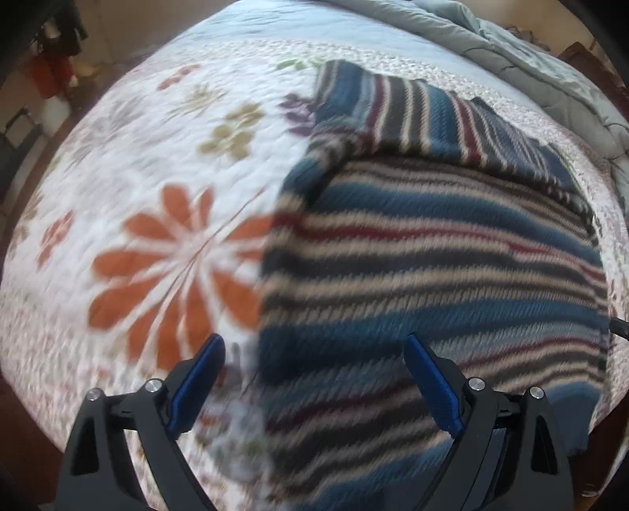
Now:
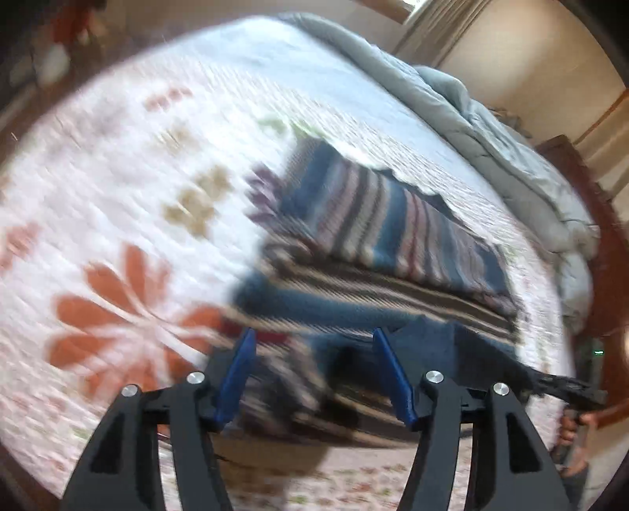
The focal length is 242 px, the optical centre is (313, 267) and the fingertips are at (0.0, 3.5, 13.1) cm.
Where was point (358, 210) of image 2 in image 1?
[403, 107]
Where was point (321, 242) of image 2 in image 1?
[371, 135]
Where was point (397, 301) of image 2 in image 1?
[468, 189]
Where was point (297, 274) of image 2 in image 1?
[349, 168]
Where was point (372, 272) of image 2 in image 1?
[432, 161]
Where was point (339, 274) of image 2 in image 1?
[397, 165]
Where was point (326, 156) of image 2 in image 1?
[352, 70]
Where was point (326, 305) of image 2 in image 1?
[389, 194]
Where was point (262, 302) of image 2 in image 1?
[315, 197]
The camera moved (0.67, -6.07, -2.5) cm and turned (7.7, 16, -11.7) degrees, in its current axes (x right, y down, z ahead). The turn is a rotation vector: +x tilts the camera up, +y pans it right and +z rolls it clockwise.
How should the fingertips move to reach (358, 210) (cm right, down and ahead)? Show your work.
Same point in image 1: (403, 107)
Lens distortion: too large to triangulate
Depth ≈ 27.8 cm
Right of the camera ≈ 5.3 cm
Down from the camera ≈ -6.7 cm
Offset = (right, down, depth) - fingertips = (5.3, -6.7, 27.8) - (0.0, 3.5, 13.1) = (5.3, -10.2, 14.7) cm
Between the fingers? no
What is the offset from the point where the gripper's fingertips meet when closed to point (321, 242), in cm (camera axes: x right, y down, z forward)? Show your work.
Same point in image 1: (371, 135)
Lens distortion: too large to triangulate
Depth ≈ 24.3 cm
Right of the camera = (x - centre x) · depth / focal length = (321 - 313) · 24.3 / 242 = 0.8 cm
Down from the camera = (y - centre y) · depth / focal length = (242 - 267) · 24.3 / 242 = -2.5 cm
Offset = (right, down, depth) - fingertips = (0.8, -2.5, 24.3) - (0.0, 3.5, 13.1) = (0.8, -6.0, 11.2) cm
Between the fingers? no
